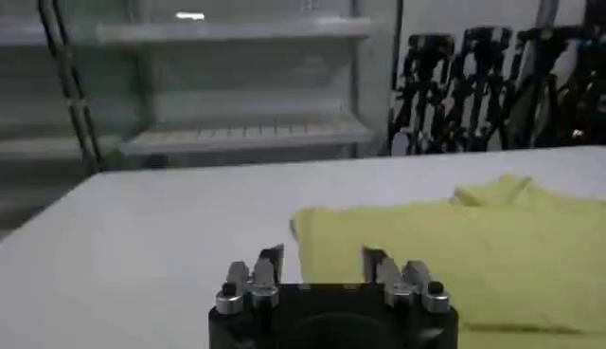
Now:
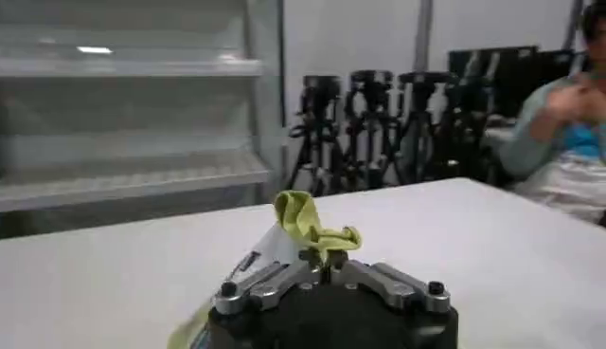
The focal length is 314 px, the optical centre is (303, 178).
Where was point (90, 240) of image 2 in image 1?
[243, 174]
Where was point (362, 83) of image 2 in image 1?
[474, 42]
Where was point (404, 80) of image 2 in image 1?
[525, 37]
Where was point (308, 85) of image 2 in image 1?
[414, 45]
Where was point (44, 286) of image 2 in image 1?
[225, 202]
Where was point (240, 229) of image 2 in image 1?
[365, 175]
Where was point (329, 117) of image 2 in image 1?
[435, 79]
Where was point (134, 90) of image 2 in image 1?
[250, 52]
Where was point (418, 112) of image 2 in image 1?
[537, 75]
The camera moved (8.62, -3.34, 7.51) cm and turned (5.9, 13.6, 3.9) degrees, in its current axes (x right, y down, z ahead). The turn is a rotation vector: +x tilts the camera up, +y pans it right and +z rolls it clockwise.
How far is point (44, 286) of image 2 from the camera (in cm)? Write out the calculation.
Same point in image 1: (225, 202)
Lens distortion: small
With the camera's turn undone = (225, 202) rotated by (-5.9, -13.6, -3.9) degrees = (141, 248)
Parallax in x = 141 - 44 = 97 px
Pixels from centre = 141 - 303 = -162 px
Depth = (focal length × move right - pixels from centre × move ahead) / parallax = (314 × 8.62 - (-162) × 7.51) / 97 = (2706.68 - (-1216.62)) / 97 = 3923.3 / 97 = 40.4 cm
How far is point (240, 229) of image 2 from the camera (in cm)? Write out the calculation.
Same point in image 1: (365, 175)
Lens distortion: small
With the camera's turn undone = (365, 175) rotated by (-5.9, -13.6, -3.9) degrees = (291, 206)
Parallax in x = 291 - 240 = 51 px
Pixels from centre = 291 - 303 = -12 px
Depth = (focal length × move right - pixels from centre × move ahead) / parallax = (314 × 8.62 - (-12) × 7.51) / 51 = (2706.68 - (-90.12)) / 51 = 2796.8 / 51 = 54.8 cm
